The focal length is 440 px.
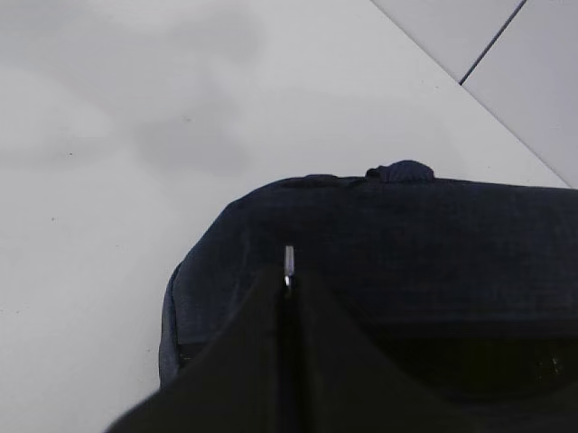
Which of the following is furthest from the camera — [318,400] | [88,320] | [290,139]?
[290,139]

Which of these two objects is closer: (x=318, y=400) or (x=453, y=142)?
(x=318, y=400)

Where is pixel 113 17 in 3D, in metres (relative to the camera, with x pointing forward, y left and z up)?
(0.452, 0.180, 0.185)

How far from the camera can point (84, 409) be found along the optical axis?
27.3 cm

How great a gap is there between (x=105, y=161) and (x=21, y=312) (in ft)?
0.426

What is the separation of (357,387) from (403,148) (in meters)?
0.398

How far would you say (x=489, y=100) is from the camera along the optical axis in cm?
50.0

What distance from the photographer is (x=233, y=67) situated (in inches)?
17.76

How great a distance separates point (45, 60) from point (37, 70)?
14 mm

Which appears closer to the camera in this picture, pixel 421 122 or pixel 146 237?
pixel 146 237

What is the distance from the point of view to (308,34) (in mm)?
503

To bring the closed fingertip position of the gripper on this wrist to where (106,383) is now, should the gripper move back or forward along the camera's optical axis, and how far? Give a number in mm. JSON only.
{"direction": "forward", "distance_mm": 161}

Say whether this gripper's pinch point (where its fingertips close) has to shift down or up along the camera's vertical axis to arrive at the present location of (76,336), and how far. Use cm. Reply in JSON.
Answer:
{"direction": "down", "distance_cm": 6.4}

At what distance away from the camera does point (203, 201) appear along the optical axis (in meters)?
0.364

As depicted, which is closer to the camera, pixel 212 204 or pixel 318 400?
pixel 318 400

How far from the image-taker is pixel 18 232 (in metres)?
0.319

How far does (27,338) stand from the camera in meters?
0.286

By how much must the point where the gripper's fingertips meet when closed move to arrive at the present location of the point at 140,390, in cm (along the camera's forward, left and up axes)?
(16.3, 9.5, -9.6)

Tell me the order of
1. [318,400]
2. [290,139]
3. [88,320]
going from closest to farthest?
[318,400] < [88,320] < [290,139]

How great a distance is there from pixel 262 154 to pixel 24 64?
0.225m

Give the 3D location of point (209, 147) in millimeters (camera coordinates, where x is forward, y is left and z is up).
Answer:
(393, 73, 47)

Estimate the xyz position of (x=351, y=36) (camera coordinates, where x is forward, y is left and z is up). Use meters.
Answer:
(0.517, -0.070, 0.190)

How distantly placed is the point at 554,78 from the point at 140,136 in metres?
0.395

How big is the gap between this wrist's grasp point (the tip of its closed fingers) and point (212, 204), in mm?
252

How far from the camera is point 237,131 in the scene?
16.12 inches

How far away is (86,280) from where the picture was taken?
1.023 ft

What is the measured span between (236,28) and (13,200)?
281mm
